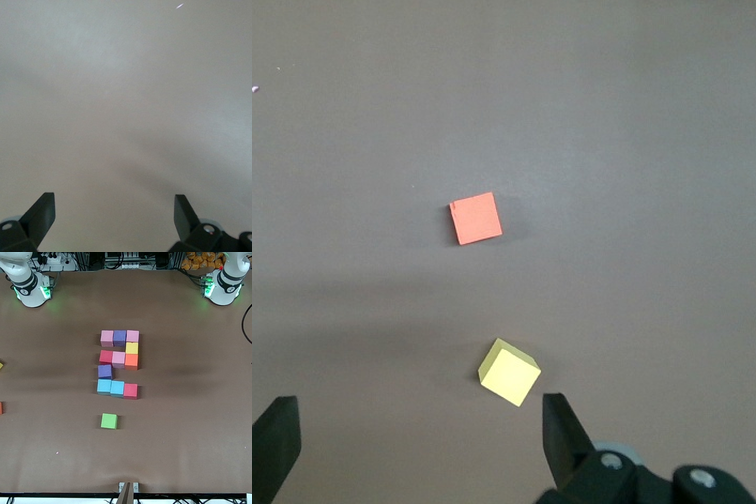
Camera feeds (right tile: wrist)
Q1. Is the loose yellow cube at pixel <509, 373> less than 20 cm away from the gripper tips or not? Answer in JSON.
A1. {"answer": false}

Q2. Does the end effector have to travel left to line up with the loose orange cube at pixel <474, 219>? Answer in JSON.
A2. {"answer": false}

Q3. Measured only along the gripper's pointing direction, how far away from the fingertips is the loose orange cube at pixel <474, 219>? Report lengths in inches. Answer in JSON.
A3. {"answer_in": 15.7}

